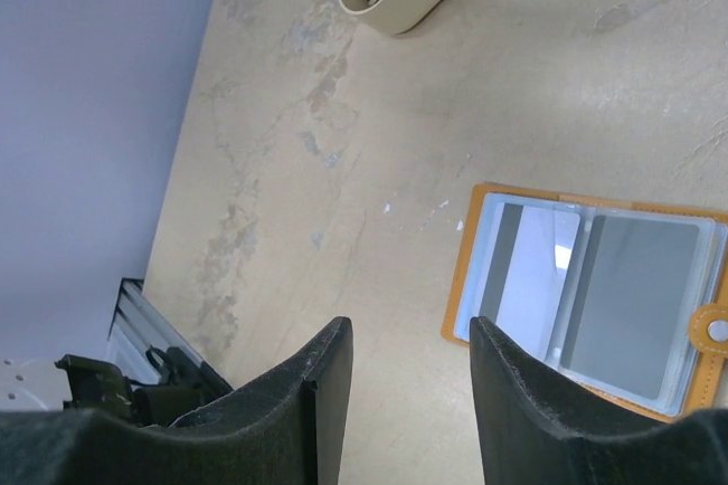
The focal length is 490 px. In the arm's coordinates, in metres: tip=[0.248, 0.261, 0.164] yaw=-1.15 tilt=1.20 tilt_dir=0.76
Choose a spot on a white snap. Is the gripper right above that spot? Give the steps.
White snap: pixel (720, 329)
Where the gripper would land: (585, 341)
Gap right in the image ≈ 0.066 m
Gap up in the image ≈ 0.002 m
Image right, in the arm's axes = (cos(yaw), sin(yaw)) = (cos(-1.15), sin(-1.15)) = (0.408, -0.913)
Image up, in the arm's axes = (-sin(yaw), cos(yaw)) = (0.913, 0.408)
Move = gap right × image right + gap up × image up = 0.066 × (0.408, -0.913) + 0.002 × (0.913, 0.408) = (0.029, -0.059) m
Goal = tip + move = (0.248, 0.261) + (0.029, -0.059) = (0.277, 0.202) m
Distance to move = √(0.029² + (-0.059)²) = 0.066 m
Lined up (within 0.02 m)? 0.066 ≥ 0.02, so no
